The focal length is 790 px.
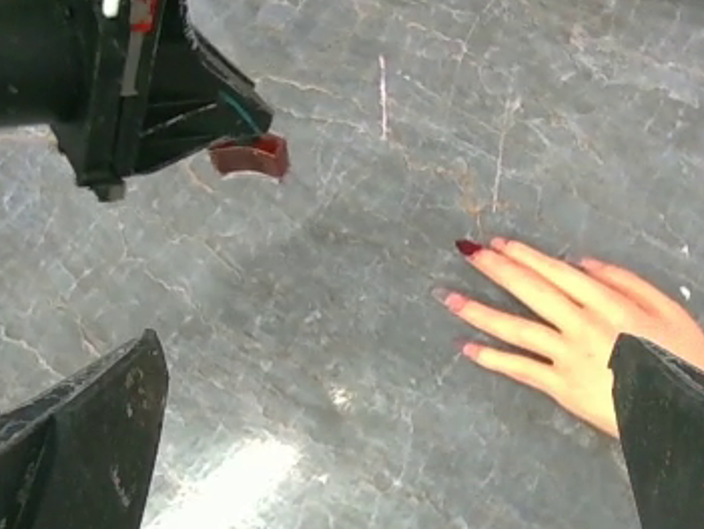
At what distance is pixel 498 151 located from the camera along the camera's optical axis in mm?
500

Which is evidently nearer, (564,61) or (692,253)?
(692,253)

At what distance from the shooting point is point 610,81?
0.508 metres

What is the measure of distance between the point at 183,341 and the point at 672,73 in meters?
0.359

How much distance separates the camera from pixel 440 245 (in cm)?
48.2

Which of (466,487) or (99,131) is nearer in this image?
(99,131)

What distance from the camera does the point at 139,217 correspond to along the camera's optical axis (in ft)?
1.707

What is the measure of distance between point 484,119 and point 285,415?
0.747 ft

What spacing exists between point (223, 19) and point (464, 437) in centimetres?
34.4

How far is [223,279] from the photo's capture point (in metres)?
0.495

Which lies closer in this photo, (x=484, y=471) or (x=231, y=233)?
(x=484, y=471)

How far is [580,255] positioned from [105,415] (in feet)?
1.287

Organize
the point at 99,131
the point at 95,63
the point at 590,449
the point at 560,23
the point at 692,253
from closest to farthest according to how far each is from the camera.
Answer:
the point at 95,63
the point at 99,131
the point at 590,449
the point at 692,253
the point at 560,23

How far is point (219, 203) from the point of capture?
51.5cm

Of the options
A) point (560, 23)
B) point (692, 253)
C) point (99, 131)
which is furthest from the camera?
point (560, 23)

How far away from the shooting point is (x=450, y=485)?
0.429 m

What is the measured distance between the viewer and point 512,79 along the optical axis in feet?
1.702

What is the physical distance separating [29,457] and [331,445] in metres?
0.364

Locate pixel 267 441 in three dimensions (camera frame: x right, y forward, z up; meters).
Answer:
(-0.047, 0.453, -0.101)

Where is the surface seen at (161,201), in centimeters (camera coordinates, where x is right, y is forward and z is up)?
(-12.4, 52.2, 4.2)

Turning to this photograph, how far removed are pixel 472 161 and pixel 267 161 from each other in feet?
0.525

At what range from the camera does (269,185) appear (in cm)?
51.5

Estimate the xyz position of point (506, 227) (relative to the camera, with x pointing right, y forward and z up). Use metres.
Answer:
(0.096, 0.480, 0.023)
